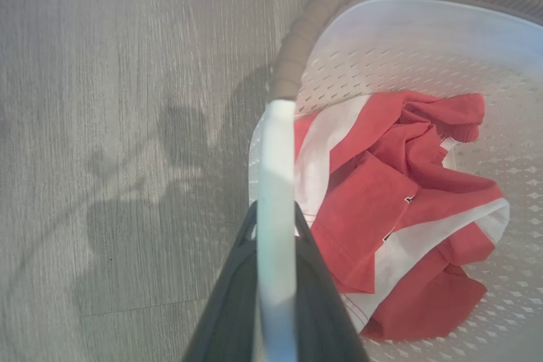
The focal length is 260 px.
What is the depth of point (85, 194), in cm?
20.3
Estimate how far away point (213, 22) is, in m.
0.232
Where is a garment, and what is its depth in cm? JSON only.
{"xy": [389, 204], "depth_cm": 18.0}
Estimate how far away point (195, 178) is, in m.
0.226
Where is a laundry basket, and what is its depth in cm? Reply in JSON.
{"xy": [504, 46], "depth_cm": 16.1}
